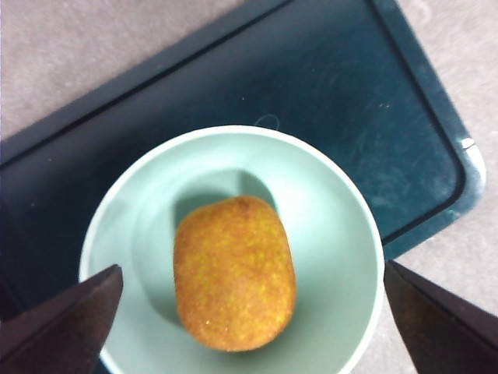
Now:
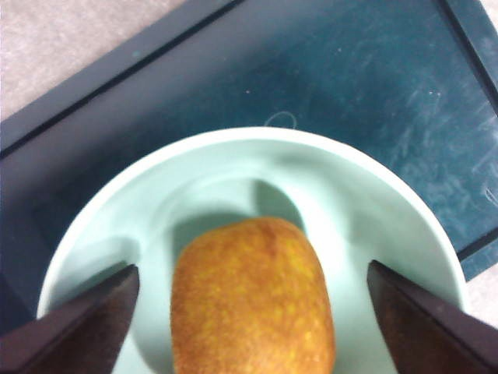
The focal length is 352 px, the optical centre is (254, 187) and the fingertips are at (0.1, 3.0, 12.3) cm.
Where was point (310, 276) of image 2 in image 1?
[274, 233]
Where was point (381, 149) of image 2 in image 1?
[343, 146]
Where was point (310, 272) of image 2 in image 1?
[274, 230]
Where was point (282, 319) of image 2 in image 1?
[255, 263]
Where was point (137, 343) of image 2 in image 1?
[146, 291]
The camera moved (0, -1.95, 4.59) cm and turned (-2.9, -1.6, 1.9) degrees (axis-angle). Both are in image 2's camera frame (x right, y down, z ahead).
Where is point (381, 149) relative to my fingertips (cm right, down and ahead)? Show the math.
In image 1: (343, 146)
Lens distortion: small
Without the rotation = (343, 146) rotated by (2.9, 1.6, -1.9) degrees = (353, 124)
Shift in x = 353 - 381 = -28 px
Pixels from centre = 353 - 254 = 99 px
Depth = (focal length * move right - pixels from centre * move ahead) / shift = (352 * 0 - 99 * 4.59) / (-28) = (0 - 454.41) / (-28) = -454.41 / (-28) = 16.2 cm
Right of the camera = (x - centre x) * depth / focal length = (381 - 254) * 16.2 / 352 = 5.8 cm
Down from the camera = (y - centre y) * depth / focal length = (149 - 187) * 16.2 / 352 = -1.7 cm
Offset = (right, down, depth) - fingertips = (5.8, -1.7, 16.2) - (0.1, 3.0, 12.3) = (5.7, -4.7, 3.9) cm
Between the fingers? no
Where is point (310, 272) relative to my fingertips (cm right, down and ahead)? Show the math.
In image 1: (274, 230)
Lens distortion: small
Without the rotation = (274, 230) rotated by (2.9, 1.6, -1.9) degrees = (285, 211)
Shift in y = 211 - 272 = -61 px
Pixels from centre = 211 - 187 = 24 px
Depth = (focal length * move down - pixels from centre * move ahead) / shift = (352 * (-1.95) - 24 * 4.59) / (-61) = (-686.4 - 110.16) / (-61) = -796.56 / (-61) = 13.1 cm
Right of the camera = (x - centre x) * depth / focal length = (310 - 254) * 13.1 / 352 = 2.1 cm
Down from the camera = (y - centre y) * depth / focal length = (272 - 187) * 13.1 / 352 = 3.2 cm
Offset = (right, down, depth) - fingertips = (2.1, 3.2, 13.1) - (0.1, 3.0, 12.3) = (2.0, 0.2, 0.8) cm
Between the fingers? maybe
